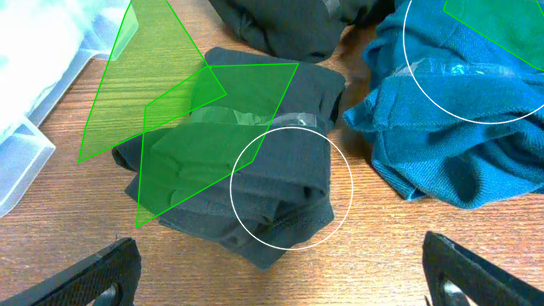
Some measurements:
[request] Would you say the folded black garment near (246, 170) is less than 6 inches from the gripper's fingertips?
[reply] yes
